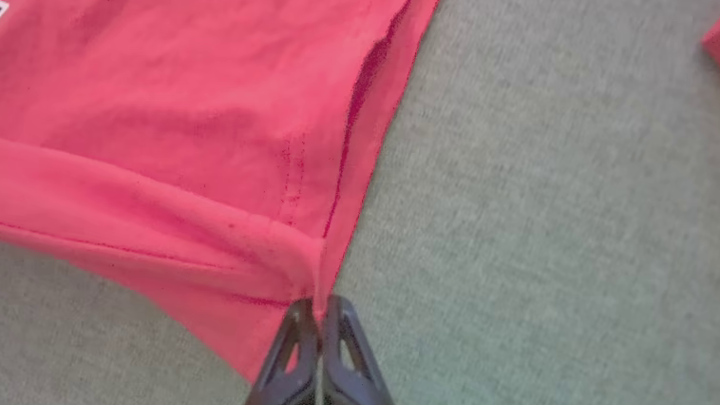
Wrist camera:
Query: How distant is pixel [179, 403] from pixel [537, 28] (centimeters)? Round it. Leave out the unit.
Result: 17
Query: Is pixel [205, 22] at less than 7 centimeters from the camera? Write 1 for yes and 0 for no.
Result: 0
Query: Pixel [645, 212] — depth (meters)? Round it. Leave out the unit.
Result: 0.15
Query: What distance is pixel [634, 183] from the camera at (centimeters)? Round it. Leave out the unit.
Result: 15
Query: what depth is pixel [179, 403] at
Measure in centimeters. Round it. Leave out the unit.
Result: 14
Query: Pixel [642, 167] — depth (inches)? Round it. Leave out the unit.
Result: 6
